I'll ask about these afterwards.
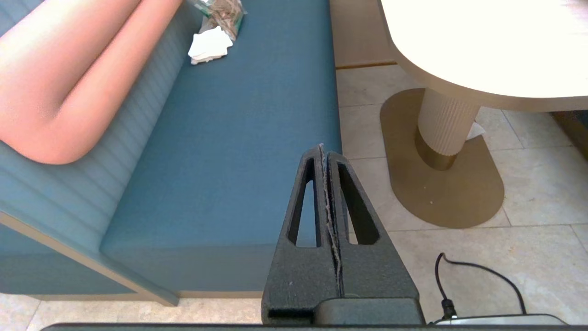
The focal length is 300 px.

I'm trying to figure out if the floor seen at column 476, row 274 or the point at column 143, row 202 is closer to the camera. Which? The point at column 143, row 202.
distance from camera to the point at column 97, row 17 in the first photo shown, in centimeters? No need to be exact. 67 centimetres.
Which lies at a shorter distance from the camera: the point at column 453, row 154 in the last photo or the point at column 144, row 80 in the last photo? The point at column 144, row 80 in the last photo.
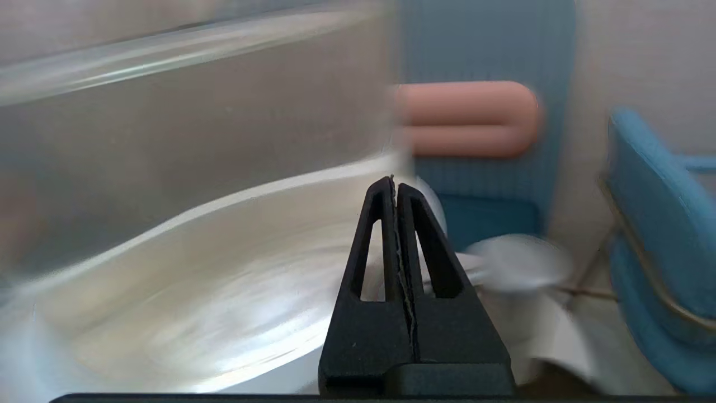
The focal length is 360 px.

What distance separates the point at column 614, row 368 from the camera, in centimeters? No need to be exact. 103 centimetres.
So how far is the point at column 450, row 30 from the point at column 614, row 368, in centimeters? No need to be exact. 104 centimetres.
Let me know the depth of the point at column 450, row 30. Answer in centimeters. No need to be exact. 93 centimetres.
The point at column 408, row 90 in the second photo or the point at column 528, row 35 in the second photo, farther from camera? The point at column 408, row 90 in the second photo.
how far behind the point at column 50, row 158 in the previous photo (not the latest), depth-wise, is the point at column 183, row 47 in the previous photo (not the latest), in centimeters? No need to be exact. 50 centimetres.
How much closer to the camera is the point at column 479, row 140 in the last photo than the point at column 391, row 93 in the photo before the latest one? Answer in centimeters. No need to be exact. 34 centimetres.
